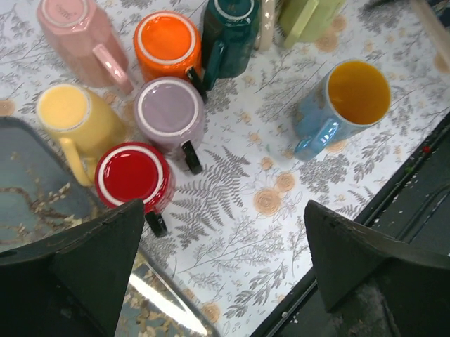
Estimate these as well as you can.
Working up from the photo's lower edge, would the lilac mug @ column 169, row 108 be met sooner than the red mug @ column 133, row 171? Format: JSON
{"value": "no"}
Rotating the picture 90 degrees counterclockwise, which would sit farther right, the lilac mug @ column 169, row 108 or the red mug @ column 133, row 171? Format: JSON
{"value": "the red mug"}
